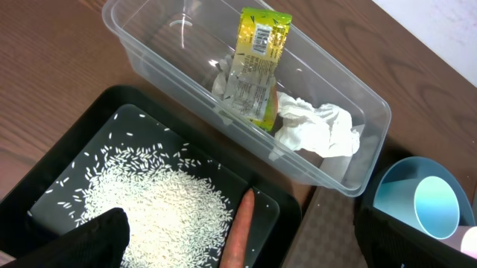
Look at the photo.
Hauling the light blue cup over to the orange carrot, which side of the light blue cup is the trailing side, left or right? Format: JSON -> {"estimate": "right"}
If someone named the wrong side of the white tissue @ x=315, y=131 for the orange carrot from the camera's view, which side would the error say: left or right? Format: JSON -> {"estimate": "right"}
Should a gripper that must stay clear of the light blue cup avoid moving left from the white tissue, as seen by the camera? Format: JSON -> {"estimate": "no"}
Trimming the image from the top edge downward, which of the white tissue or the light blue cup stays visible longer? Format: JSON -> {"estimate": "the light blue cup"}
